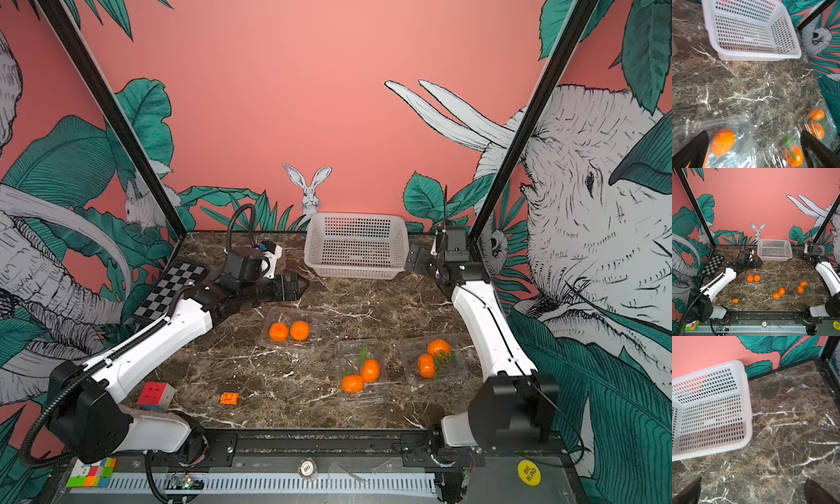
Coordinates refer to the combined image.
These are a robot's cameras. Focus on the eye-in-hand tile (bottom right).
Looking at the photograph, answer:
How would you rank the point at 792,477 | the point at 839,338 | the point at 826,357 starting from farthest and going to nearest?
1. the point at 826,357
2. the point at 839,338
3. the point at 792,477

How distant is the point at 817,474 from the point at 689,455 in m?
0.342

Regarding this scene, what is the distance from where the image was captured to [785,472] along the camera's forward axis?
0.300 metres

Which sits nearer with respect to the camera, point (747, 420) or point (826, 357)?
point (747, 420)

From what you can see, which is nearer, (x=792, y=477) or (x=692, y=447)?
(x=792, y=477)

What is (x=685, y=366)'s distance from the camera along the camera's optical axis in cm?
37.9

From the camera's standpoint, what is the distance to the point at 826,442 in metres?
0.310

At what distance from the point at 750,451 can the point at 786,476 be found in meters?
0.123

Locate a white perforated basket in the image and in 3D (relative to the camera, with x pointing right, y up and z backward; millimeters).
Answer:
(691, 456), at (-161, -86, -253)

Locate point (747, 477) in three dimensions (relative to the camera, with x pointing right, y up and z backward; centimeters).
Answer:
(-2.7, -16.5, -31.2)

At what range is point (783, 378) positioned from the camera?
41.1 centimetres

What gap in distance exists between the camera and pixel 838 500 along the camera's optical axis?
25.9 centimetres

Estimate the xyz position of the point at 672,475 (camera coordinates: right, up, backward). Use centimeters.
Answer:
(-29.9, -18.6, -35.3)

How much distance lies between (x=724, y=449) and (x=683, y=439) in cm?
25.1

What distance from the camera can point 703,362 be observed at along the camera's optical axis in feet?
1.232

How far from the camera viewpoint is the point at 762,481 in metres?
0.301

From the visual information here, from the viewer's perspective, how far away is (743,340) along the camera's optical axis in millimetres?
336

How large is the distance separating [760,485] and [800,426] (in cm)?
20.6
